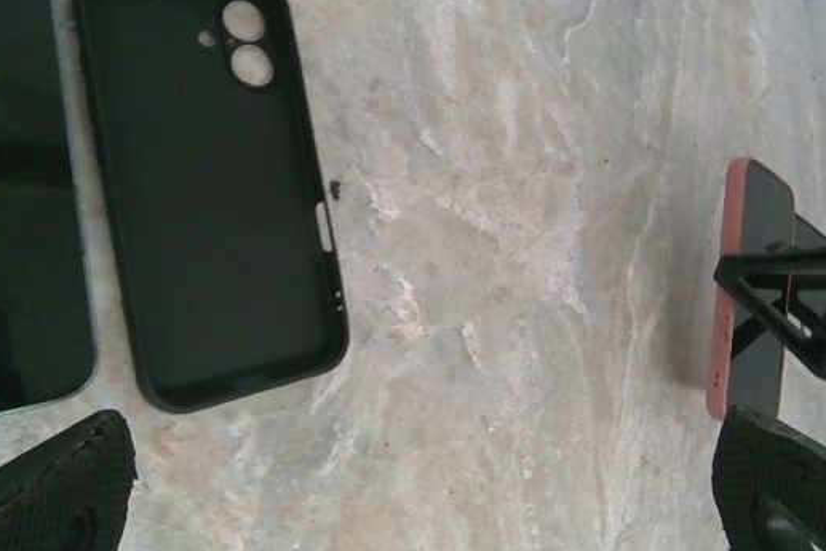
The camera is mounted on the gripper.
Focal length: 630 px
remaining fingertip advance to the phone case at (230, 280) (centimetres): 11.2
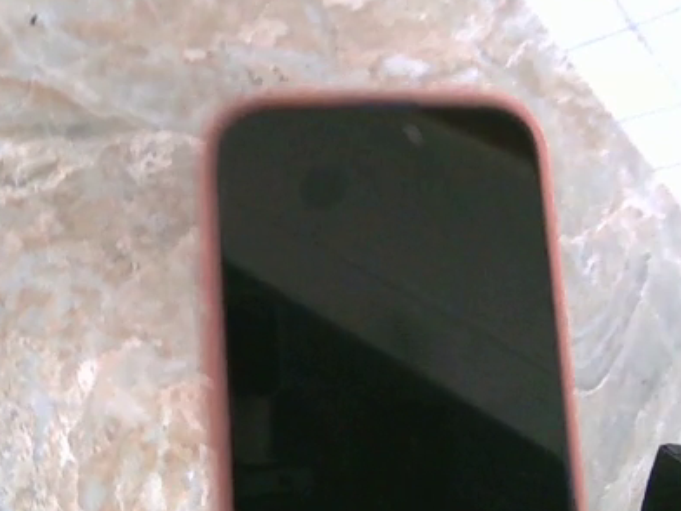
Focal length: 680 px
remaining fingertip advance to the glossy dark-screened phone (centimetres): 3.1
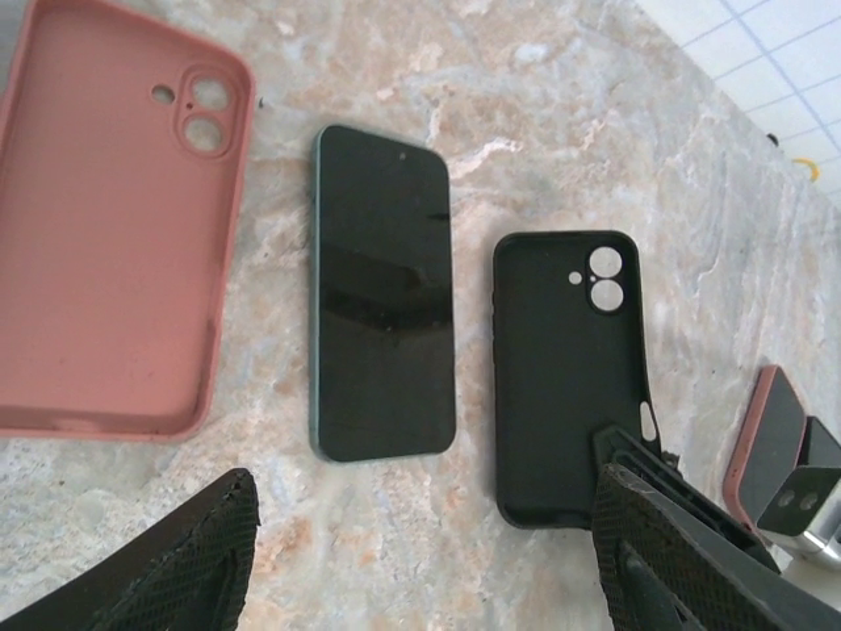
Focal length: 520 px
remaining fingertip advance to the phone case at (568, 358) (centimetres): 15.7
